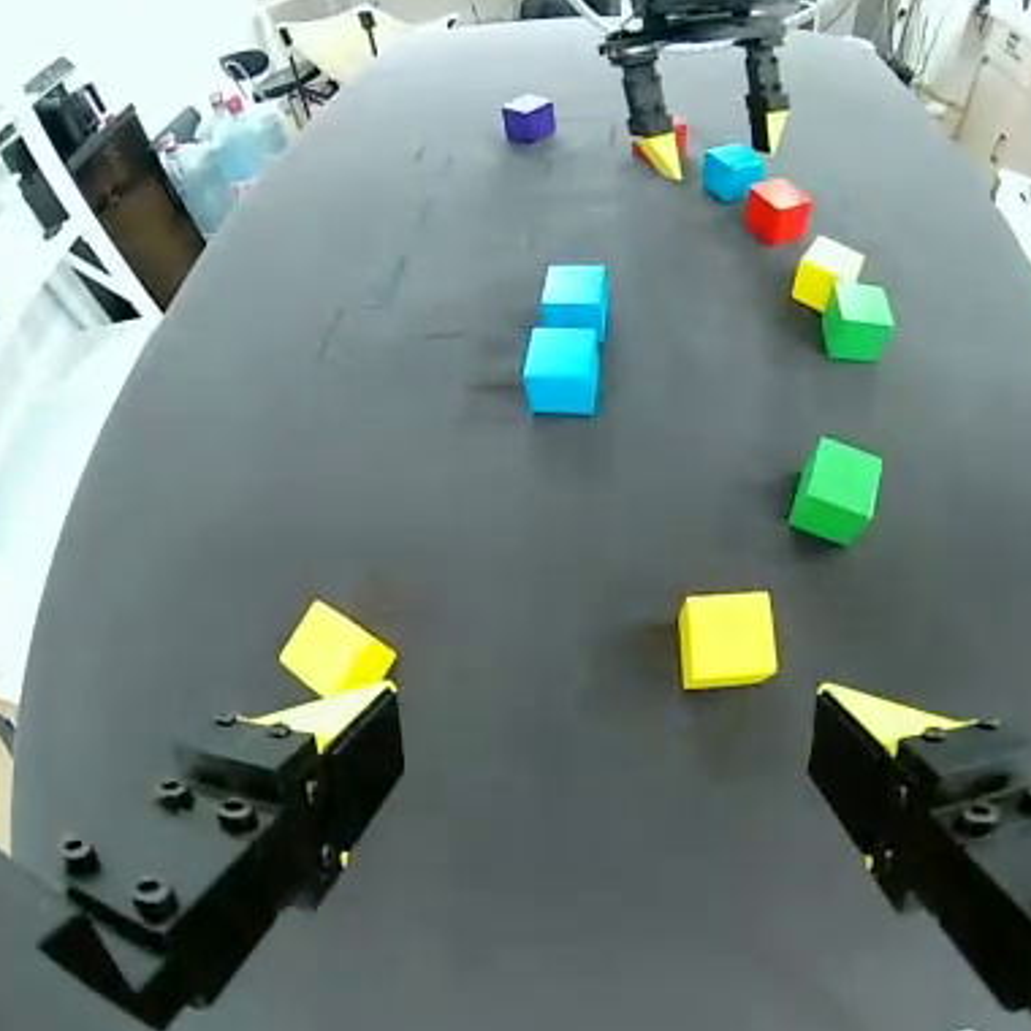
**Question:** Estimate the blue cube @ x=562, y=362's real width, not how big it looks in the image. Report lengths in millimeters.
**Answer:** 33mm

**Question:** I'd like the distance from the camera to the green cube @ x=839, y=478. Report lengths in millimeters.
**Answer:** 220mm

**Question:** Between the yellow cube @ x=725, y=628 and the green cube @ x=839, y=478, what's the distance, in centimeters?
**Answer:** 7.9cm

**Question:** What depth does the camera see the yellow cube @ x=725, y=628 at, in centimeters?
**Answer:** 19.4cm

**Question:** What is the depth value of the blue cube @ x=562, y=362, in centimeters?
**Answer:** 25.2cm

